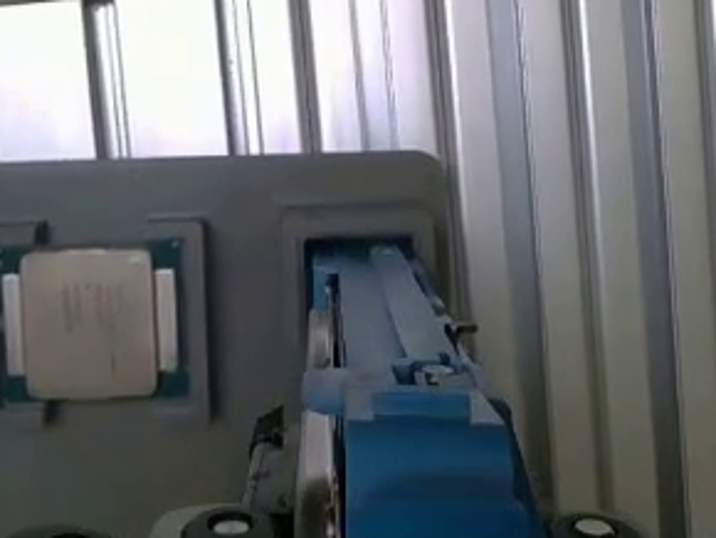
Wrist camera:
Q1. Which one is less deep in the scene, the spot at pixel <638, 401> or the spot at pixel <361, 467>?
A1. the spot at pixel <361, 467>

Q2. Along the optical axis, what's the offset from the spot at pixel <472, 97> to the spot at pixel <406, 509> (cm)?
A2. approximately -17.5 cm

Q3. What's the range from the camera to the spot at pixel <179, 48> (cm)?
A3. approximately 28.2 cm

